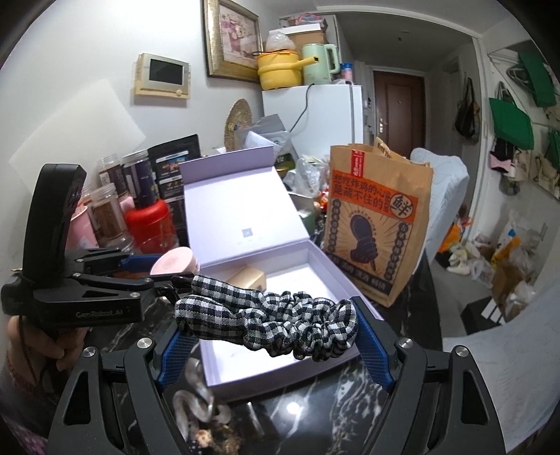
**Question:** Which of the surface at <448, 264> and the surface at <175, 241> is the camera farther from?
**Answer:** The surface at <448, 264>

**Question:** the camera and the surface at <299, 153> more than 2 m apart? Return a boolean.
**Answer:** False

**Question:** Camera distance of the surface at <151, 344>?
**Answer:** About 0.067 m

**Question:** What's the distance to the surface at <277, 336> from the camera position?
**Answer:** About 0.087 m

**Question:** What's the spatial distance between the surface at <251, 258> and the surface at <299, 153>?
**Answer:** About 0.824 m

